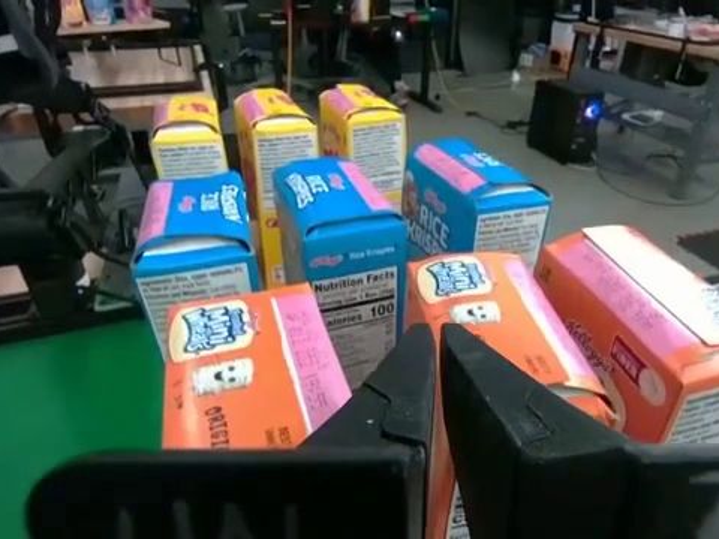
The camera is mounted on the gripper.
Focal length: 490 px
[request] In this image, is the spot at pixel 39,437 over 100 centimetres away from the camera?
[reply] Nope
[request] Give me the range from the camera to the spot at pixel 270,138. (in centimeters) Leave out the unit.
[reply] 29.9
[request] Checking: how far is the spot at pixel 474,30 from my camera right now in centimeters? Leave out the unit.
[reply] 463.7
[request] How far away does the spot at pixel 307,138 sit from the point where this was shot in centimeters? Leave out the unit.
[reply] 30.7
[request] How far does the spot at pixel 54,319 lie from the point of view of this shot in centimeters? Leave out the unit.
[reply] 55.2
